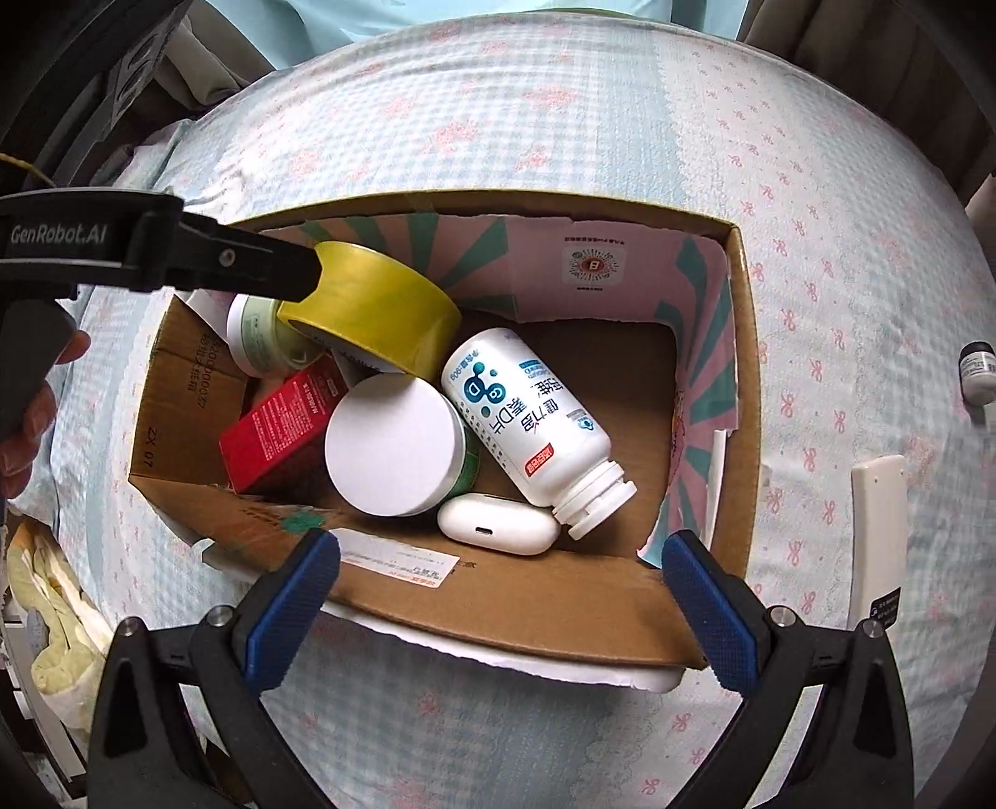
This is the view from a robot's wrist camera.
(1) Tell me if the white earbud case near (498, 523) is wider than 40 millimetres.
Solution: nope
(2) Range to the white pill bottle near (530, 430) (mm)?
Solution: ~165 millimetres
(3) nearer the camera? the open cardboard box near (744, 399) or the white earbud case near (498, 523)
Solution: the open cardboard box
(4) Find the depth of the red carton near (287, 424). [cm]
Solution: ~19.9 centimetres
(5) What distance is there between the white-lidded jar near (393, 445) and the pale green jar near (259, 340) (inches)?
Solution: ~4.4 inches
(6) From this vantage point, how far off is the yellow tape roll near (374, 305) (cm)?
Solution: ~15.7 centimetres
